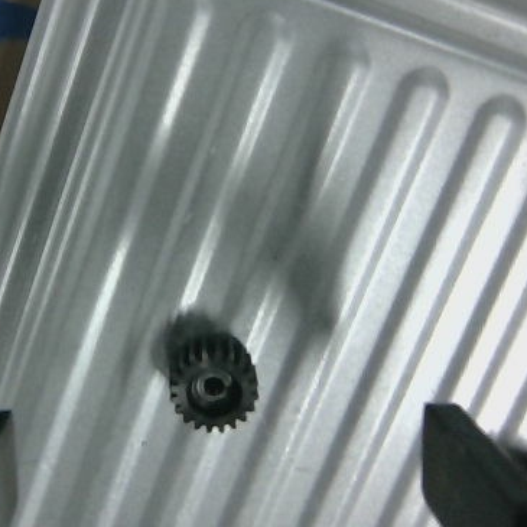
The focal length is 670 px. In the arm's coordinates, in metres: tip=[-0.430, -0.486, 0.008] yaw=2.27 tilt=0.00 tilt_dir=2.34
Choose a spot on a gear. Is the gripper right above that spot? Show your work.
Gear: at (211, 368)
Spot straight below the gripper: (212, 415)
Offset right in the picture ≈ 0.000 m
Offset up in the picture ≈ 0.012 m
Picture right, in the arm's axes = (cos(yaw), sin(yaw)) = (cos(2.27), sin(2.27)) = (-0.644, 0.765)
Picture up, in the arm's axes = (-sin(yaw), cos(yaw)) = (-0.765, -0.644)
Move = offset right · picture right + offset up · picture up = 0.000 · (-0.644, 0.765) + 0.012 · (-0.765, -0.644) = (-0.009, -0.008) m
New position = tip + move = (-0.430, -0.486) + (-0.009, -0.008) = (-0.439, -0.494) m
Length of the move = √((-0.009)² + (-0.008)²) = 0.012 m
Lined up (within 0.02 m)? 0.012 < 0.02, so yes
